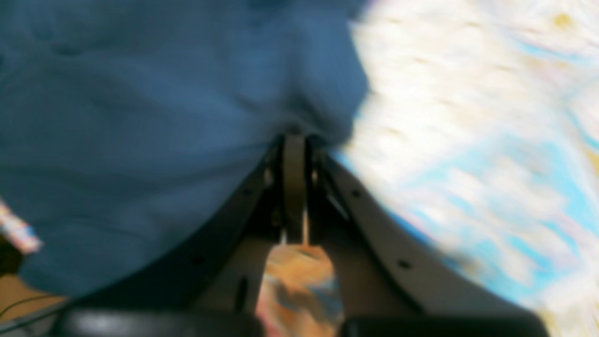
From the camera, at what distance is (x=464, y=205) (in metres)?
0.130

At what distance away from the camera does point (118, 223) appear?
0.598 feet

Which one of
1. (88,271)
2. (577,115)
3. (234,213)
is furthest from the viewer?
(88,271)

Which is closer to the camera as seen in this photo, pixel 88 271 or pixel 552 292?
pixel 552 292

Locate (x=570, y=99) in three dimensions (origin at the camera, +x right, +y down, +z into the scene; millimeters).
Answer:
(126, -32, 117)

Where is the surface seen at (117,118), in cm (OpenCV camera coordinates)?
(-13.0, -3.6, 18.2)

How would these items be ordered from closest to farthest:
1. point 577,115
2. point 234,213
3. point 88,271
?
point 234,213 → point 577,115 → point 88,271

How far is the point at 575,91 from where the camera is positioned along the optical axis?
0.116 m

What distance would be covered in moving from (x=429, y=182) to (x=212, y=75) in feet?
0.481

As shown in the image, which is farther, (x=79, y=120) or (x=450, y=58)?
(x=79, y=120)

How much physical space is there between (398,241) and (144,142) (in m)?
0.178

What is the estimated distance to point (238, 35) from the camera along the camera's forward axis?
0.529 ft

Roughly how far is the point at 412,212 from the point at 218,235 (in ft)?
0.361

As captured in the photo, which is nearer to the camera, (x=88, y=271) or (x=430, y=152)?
(x=430, y=152)

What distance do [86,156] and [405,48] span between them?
0.744 ft

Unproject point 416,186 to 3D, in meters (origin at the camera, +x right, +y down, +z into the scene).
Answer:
(0.063, 0.009, 0.138)

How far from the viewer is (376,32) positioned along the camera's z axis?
0.482 ft

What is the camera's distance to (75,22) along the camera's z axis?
7.43 inches

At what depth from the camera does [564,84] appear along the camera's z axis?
11.7 centimetres

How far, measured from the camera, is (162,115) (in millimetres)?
174

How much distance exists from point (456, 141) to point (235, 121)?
0.126m

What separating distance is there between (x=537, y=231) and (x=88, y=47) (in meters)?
0.302

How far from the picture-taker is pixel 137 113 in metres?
0.178
